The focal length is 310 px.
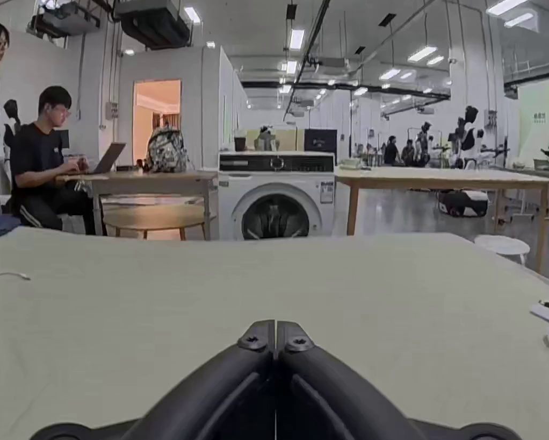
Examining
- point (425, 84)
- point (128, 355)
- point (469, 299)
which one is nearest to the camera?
point (128, 355)

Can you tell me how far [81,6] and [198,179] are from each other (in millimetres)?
5613

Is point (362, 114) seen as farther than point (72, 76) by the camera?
Yes

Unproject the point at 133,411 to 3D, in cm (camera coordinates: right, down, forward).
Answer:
(-17.4, 24.4, 31.1)

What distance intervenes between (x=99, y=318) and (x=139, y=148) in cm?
676.7

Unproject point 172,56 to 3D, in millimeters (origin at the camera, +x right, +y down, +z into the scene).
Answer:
(-2233, -3508, 5750)

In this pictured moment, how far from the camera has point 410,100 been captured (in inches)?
287.78

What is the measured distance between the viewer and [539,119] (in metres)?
3.415

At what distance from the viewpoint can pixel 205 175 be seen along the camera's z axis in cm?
157.9

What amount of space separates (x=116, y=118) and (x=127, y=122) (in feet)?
0.883

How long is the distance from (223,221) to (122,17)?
16.793 feet

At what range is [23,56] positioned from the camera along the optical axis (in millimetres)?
3655

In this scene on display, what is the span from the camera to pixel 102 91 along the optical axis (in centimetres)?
524.7

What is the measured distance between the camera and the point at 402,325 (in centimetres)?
51.1

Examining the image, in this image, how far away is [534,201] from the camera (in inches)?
140.72

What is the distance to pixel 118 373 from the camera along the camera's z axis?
0.374 metres

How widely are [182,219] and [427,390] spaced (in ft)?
5.536

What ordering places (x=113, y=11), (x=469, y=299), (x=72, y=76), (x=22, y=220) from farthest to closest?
(x=72, y=76)
(x=113, y=11)
(x=22, y=220)
(x=469, y=299)

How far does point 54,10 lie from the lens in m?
3.630

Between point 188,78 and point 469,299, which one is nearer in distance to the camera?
point 469,299

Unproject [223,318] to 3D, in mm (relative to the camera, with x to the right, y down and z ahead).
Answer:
(-94, 184, 551)

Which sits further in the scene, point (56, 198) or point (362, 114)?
point (362, 114)

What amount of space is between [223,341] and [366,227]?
11.898 ft
